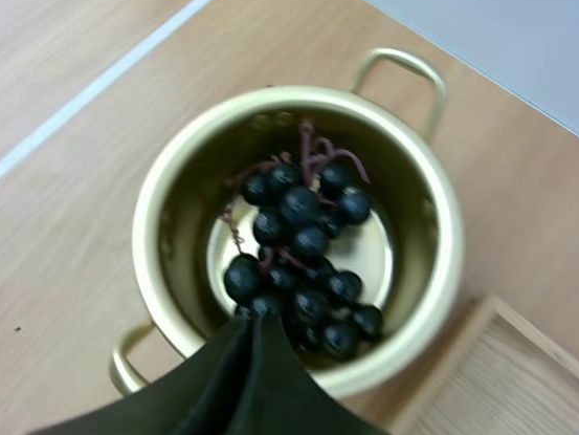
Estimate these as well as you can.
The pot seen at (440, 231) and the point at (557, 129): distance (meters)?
0.170m

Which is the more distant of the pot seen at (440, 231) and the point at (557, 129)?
the point at (557, 129)

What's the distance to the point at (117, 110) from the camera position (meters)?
0.315m

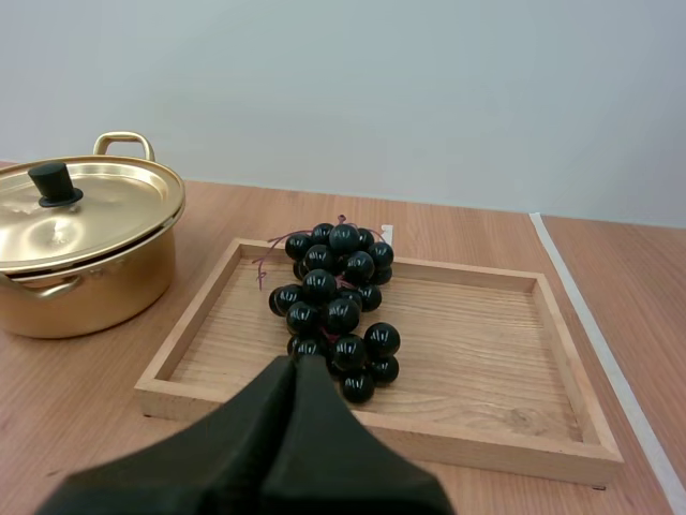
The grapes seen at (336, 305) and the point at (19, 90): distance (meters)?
0.471m

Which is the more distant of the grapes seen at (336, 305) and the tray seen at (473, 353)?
the tray

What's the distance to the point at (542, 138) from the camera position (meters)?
0.414m

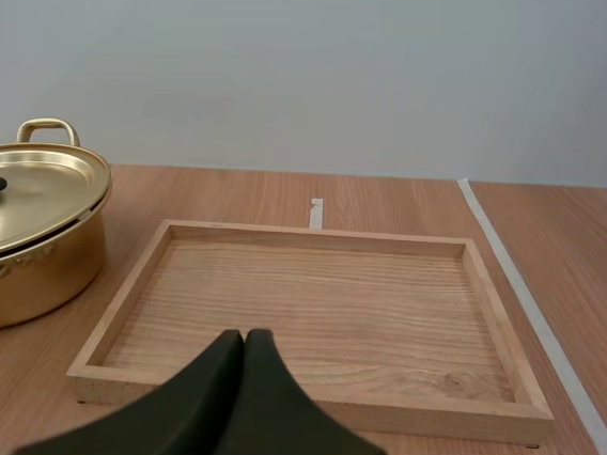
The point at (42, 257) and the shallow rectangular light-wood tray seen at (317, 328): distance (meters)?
0.182m

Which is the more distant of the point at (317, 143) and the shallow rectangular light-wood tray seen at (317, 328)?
the point at (317, 143)

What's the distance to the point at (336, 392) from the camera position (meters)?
0.219m

